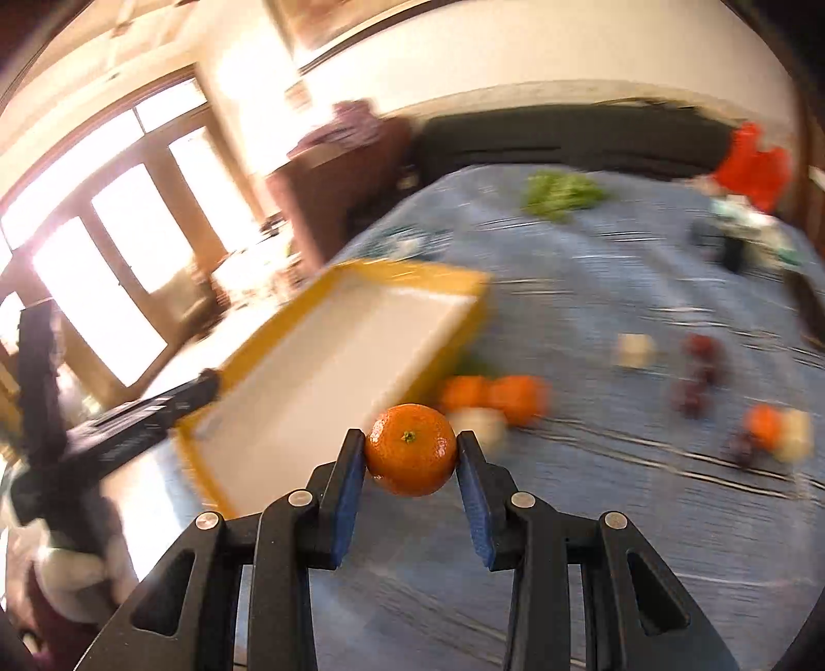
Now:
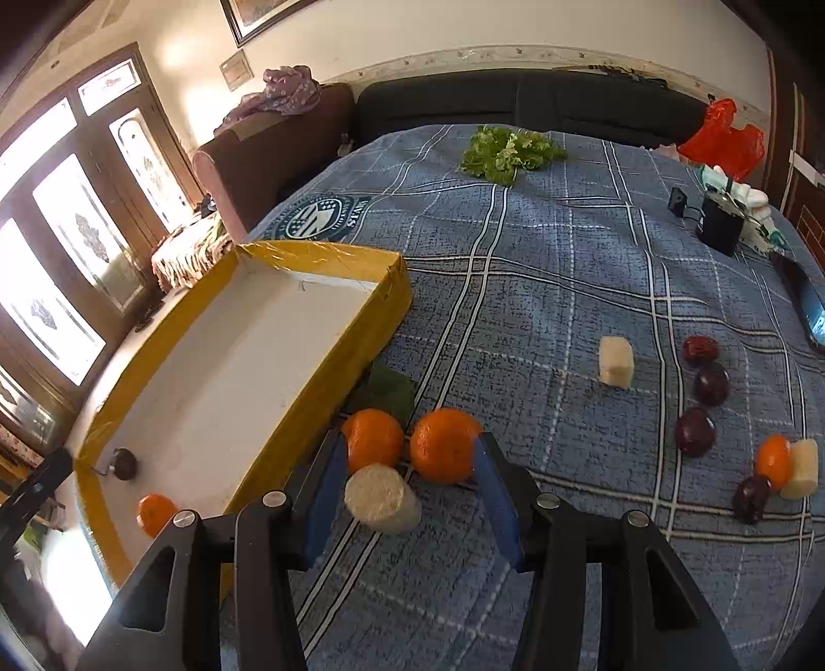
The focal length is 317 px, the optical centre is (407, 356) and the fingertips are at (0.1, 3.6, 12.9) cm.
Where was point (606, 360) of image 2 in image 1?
[627, 349]
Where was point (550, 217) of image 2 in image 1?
[593, 249]
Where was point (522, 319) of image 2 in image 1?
[568, 324]
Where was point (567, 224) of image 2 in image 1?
[607, 255]
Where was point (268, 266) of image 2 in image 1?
[367, 281]
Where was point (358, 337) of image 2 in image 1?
[451, 335]
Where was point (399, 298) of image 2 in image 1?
[481, 308]
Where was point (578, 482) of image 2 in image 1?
[607, 431]
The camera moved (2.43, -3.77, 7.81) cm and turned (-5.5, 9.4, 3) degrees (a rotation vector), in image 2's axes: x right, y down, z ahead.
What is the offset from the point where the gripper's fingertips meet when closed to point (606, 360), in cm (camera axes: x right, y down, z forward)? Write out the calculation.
Same point in image 1: (627, 349)
Lens distortion: too large to triangulate
Depth by eye: about 15.6 cm
Right of the camera: about 11.4 cm
Down from the camera: about 0.2 cm
From the fingertips = (right, down, depth) - fingertips = (11.4, 0.2, 15.6) - (0.1, 3.6, 12.9) = (11.3, -3.4, 2.7) cm
Between the fingers? no
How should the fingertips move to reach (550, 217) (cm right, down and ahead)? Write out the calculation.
Same point in image 1: (593, 249)
Lens distortion: too large to triangulate
Depth by eye: about 25.8 cm
Right of the camera: about 13.6 cm
Down from the camera: about -13.2 cm
From the fingertips = (right, down, depth) - fingertips = (13.6, -13.2, 25.8) - (0.1, 3.6, 12.9) = (13.5, -16.8, 12.9) cm
Between the fingers? no
